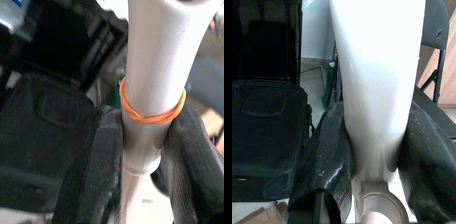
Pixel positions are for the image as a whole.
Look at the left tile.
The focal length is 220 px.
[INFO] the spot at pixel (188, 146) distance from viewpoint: 0.065 m.
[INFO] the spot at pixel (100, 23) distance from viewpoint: 0.927 m.
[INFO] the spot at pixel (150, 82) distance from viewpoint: 0.065 m.
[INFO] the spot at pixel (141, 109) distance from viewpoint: 0.072 m.
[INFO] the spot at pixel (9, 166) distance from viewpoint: 0.622 m.
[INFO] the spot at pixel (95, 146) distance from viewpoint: 0.068 m.
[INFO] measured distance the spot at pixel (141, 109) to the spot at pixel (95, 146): 0.020 m.
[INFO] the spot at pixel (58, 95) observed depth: 0.929 m.
